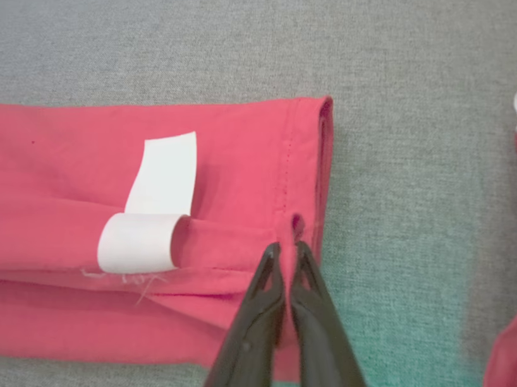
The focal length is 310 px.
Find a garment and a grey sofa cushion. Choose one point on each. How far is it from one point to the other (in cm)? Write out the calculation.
Garment: pixel (6, 177), depth ≈ 14.7 cm
Grey sofa cushion: pixel (418, 45), depth ≈ 16.3 cm
Difference across the image ≈ 21.9 cm
Depth difference = 16.3 − 14.7 = 1.6 cm
Straight-line distance = √(difference across the image² + depth difference²) = √(21.9² + 1.6²) = 22.0 cm
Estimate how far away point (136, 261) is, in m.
0.109
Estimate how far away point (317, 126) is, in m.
0.128
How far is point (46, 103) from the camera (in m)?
0.179
